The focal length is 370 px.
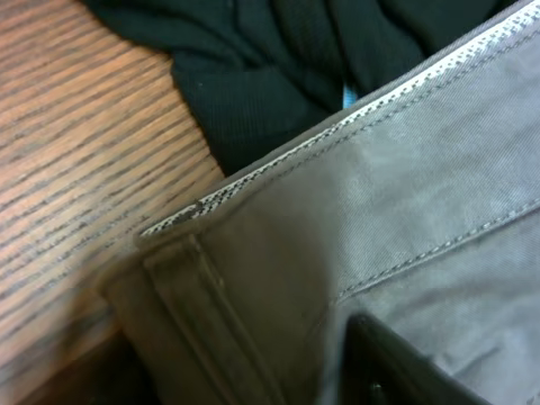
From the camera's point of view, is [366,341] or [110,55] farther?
[110,55]

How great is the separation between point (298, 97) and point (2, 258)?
88 mm

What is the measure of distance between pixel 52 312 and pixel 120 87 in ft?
0.208

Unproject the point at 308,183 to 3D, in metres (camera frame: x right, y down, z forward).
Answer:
(0.010, -0.005, 0.094)

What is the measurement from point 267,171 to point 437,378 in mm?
59

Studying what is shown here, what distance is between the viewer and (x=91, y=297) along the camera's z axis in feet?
0.306

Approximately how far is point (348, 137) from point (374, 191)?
0.61 inches

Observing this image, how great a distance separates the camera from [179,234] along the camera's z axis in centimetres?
9.5

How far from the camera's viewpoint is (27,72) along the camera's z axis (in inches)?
3.80

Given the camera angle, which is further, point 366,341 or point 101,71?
point 101,71

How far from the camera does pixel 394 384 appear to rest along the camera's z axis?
0.068m

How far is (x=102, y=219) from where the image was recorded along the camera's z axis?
9.7 centimetres

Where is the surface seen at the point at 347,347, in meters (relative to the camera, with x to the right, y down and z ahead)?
(0.019, 0.035, 0.090)

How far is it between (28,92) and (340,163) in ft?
0.279

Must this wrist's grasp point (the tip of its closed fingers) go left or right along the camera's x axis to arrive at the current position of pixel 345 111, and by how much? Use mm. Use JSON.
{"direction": "right", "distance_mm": 22}

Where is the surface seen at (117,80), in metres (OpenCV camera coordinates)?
(-0.044, -0.035, 0.104)

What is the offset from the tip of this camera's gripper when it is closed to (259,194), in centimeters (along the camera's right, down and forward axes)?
(-0.1, -3.7, 0.1)

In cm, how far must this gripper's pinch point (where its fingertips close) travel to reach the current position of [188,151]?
5.5

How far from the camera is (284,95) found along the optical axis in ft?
0.339

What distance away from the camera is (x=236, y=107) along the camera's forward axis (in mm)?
103

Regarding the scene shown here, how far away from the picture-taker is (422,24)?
0.092 metres

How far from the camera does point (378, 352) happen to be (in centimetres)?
7.4
